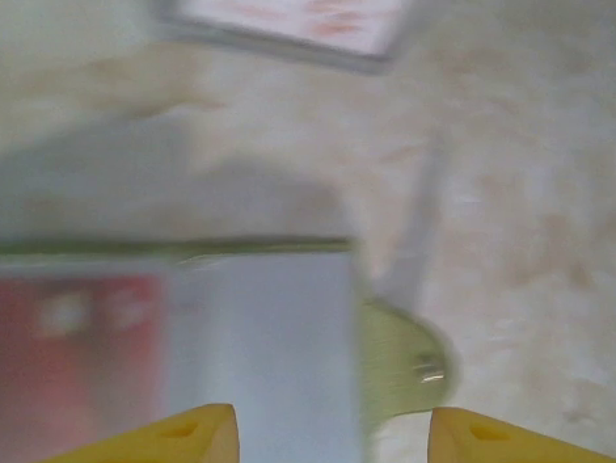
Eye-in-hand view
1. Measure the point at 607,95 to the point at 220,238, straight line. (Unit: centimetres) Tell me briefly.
It's about 32.0cm.
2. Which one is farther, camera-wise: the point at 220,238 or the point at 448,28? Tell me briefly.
The point at 448,28 is farther.
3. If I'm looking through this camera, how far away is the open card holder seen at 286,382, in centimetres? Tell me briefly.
I'd say 18.5cm.
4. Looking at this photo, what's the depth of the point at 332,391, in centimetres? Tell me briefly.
About 19.7cm.
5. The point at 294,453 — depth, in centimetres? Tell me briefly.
Estimated at 18.5cm.
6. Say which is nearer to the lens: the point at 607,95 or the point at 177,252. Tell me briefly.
Should be the point at 177,252.
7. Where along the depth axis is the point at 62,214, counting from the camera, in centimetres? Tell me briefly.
Roughly 15.9cm.
